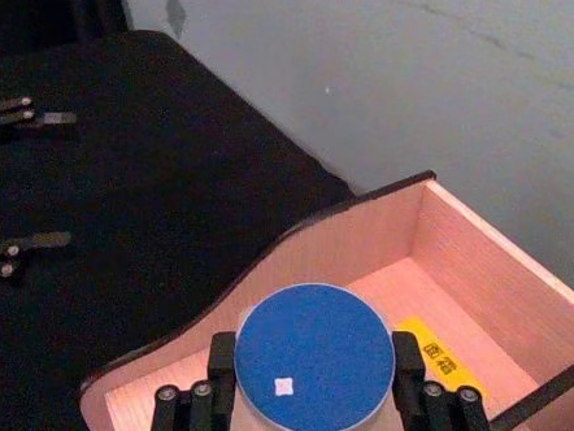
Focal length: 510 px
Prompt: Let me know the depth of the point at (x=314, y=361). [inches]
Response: 5.9 inches

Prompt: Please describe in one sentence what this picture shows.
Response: A gripper holds a round object with a blue top above an open wooden box, beside a surface covered in black.

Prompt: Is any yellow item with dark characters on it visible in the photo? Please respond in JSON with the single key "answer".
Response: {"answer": "yes"}

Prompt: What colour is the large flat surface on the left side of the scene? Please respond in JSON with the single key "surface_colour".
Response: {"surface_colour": "black"}

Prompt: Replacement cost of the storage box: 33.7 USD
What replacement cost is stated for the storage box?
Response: The stated replacement cost is 33.7 USD.

